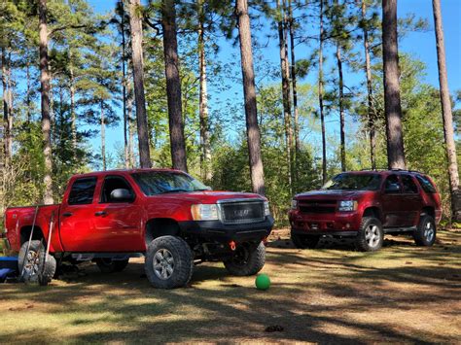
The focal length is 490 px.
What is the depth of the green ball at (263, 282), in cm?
755.1
